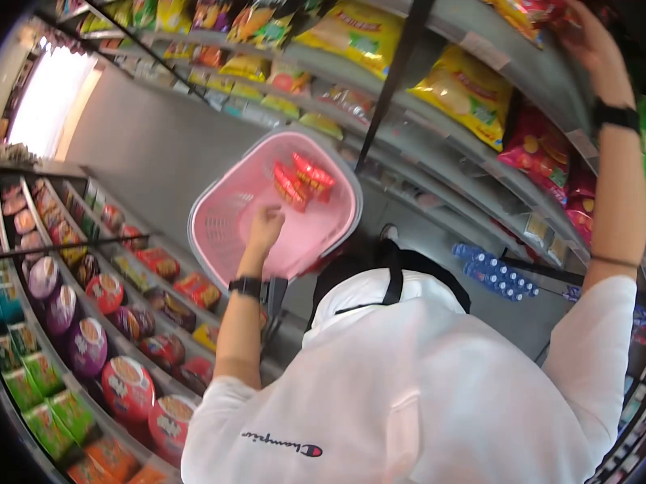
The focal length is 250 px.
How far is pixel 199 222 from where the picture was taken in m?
0.59

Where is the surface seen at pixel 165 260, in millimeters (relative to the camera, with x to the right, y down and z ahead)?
(-802, 102, 1082)

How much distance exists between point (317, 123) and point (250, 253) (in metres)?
0.61

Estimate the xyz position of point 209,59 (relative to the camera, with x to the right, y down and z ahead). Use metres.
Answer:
(-0.393, -0.600, 0.600)

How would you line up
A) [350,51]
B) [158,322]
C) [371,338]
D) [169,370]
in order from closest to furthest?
[371,338] → [350,51] → [169,370] → [158,322]

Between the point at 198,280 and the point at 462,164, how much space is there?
120.3 centimetres

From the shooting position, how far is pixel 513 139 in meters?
0.37

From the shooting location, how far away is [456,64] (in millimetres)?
322

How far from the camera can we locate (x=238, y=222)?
761 mm

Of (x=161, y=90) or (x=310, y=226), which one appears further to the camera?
(x=161, y=90)

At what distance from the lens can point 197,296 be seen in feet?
3.32

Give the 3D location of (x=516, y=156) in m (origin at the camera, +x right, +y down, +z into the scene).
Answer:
(0.377, -0.166, 0.356)

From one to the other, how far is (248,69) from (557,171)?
2.735 ft

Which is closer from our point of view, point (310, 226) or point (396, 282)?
point (396, 282)

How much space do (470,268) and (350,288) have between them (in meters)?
1.13

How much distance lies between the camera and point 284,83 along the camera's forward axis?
0.58 metres

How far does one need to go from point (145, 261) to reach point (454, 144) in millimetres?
1282

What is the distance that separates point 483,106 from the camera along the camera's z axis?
336 millimetres

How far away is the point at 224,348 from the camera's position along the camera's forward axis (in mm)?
326

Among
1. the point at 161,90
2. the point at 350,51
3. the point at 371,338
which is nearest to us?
the point at 371,338

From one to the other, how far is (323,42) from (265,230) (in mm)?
384

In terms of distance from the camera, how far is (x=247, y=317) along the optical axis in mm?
360

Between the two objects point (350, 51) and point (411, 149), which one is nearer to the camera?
point (350, 51)
